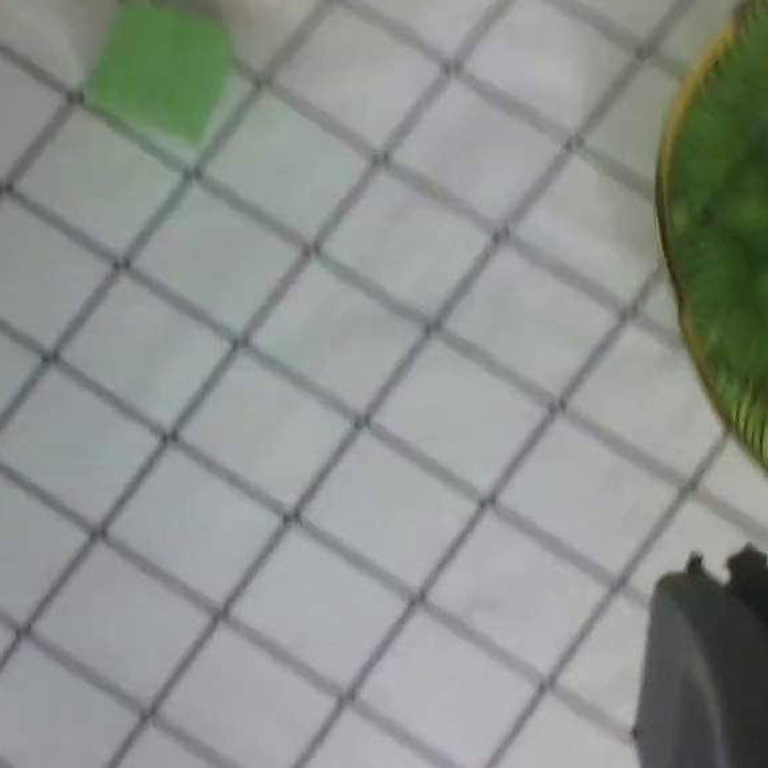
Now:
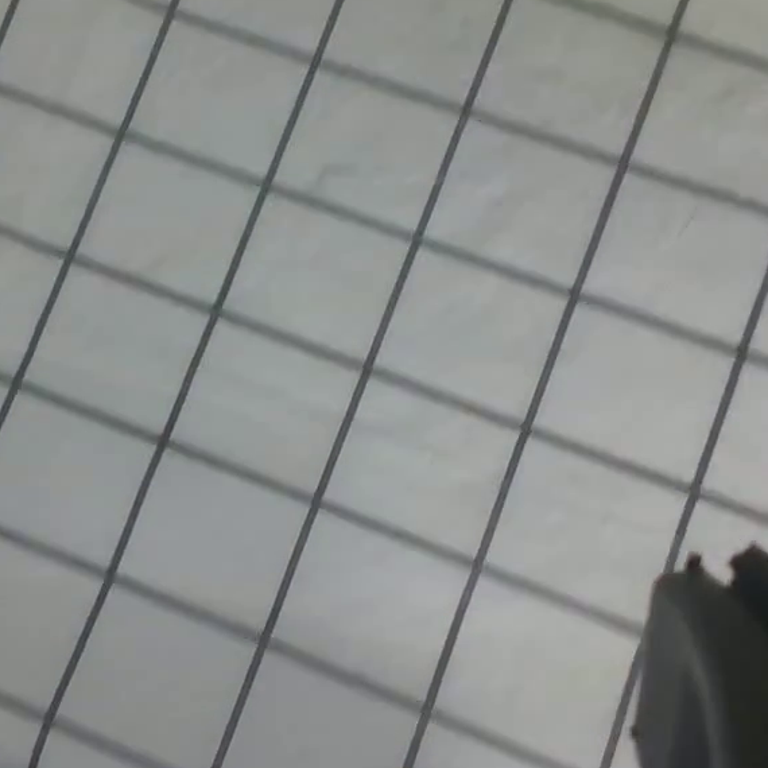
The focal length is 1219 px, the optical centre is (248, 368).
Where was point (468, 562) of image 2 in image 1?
out of view
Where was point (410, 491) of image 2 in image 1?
out of view
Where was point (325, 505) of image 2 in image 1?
out of view
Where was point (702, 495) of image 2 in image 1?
out of view
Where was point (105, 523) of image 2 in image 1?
out of view
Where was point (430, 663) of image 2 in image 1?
out of view
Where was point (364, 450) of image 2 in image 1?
out of view
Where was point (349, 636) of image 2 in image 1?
out of view
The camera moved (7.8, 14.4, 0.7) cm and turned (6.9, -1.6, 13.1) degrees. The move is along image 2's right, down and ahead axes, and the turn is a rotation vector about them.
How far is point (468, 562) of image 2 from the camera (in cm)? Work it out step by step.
In image 1: out of view, so can't triangulate
Estimated depth ≈ 33.7 cm
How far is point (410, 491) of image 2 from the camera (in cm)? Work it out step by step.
In image 1: out of view, so can't triangulate
Estimated depth ≈ 34.2 cm
